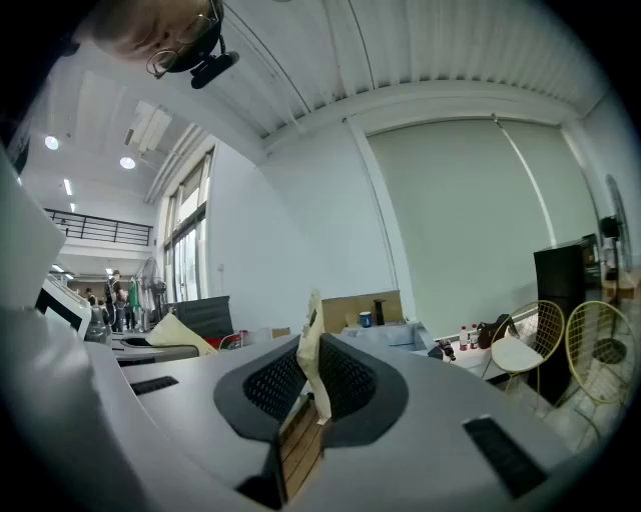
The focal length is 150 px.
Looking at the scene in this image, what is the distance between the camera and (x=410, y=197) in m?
1.16

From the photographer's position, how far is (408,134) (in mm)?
1192

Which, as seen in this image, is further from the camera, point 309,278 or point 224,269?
point 224,269

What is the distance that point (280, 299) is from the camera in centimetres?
138.4

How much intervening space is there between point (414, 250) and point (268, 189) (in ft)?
5.20

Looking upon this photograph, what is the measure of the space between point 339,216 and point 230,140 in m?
1.33

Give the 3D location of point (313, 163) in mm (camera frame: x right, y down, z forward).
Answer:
(-38, -946, 1377)

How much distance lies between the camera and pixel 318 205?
4.300 ft

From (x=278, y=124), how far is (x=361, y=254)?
1.74m

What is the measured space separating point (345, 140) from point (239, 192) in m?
1.44

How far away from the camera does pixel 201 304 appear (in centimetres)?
109.0

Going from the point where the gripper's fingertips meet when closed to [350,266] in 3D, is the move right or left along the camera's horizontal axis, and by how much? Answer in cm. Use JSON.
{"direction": "right", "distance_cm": 25.8}

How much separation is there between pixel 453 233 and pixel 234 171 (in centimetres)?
275.9

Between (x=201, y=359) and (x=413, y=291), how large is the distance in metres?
1.34

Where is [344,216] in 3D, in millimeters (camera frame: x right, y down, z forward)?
(217, -339, 1215)

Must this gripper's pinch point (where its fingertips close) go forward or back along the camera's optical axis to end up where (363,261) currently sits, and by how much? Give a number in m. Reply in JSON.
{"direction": "forward", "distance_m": 1.018}

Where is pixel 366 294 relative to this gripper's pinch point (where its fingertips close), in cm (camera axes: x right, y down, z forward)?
(36.8, 22.5, 97.7)

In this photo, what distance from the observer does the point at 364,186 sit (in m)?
1.17

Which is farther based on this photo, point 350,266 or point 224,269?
point 224,269

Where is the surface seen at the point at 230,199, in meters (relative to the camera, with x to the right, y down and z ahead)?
(-1.208, -0.807, 1.860)

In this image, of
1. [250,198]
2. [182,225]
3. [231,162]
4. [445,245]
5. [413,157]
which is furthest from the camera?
[182,225]

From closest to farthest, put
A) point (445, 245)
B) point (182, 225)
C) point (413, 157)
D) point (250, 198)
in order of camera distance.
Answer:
point (445, 245) → point (413, 157) → point (250, 198) → point (182, 225)

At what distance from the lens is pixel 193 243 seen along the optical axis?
269.6 centimetres

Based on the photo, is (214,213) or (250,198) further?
(214,213)

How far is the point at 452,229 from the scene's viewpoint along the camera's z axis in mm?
1009

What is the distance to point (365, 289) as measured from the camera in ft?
3.60

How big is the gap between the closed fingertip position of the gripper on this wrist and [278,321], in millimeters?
1437
